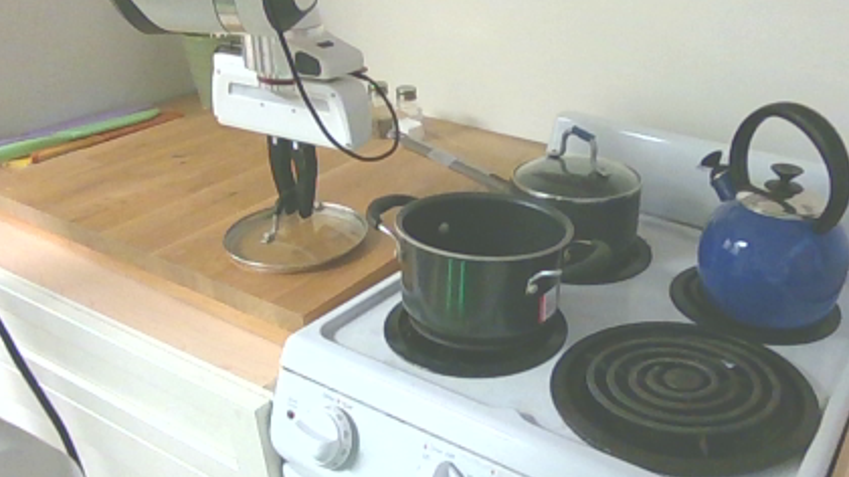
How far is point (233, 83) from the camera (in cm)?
90.0
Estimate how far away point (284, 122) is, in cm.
88.4
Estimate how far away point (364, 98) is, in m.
0.86
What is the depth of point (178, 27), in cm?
74.7
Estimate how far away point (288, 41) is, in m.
0.82
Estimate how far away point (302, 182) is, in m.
0.92
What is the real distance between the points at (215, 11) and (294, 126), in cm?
17.5
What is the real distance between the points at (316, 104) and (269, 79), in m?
0.06
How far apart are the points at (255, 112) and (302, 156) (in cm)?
7.1
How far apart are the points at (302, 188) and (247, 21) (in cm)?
23.4
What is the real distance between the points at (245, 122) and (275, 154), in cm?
4.9
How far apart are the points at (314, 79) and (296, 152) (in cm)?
10.9
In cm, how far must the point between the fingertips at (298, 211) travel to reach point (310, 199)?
2.2
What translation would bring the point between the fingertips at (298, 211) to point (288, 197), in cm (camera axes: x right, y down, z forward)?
-0.8, -1.6, -1.5
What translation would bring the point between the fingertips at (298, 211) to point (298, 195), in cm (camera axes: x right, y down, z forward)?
0.7, -1.7, -2.5
